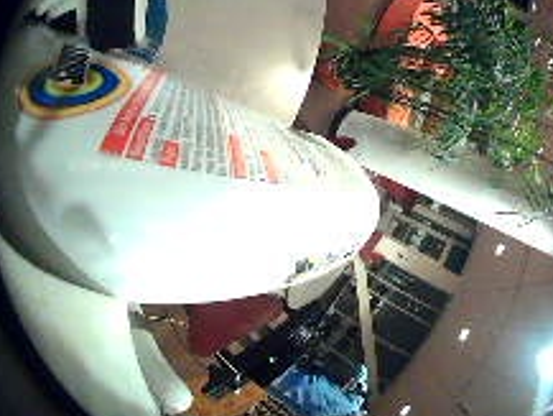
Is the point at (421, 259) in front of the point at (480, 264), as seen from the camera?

nope

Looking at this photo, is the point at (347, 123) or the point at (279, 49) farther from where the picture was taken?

Probably the point at (347, 123).

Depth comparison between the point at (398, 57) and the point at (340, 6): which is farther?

The point at (340, 6) is further.

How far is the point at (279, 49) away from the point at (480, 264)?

Around 4.80 m.

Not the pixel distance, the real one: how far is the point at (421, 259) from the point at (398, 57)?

I get 4.35 m.

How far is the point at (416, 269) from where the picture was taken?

About 3.59 m from the camera.

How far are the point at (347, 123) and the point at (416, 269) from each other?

I get 3.91 m.

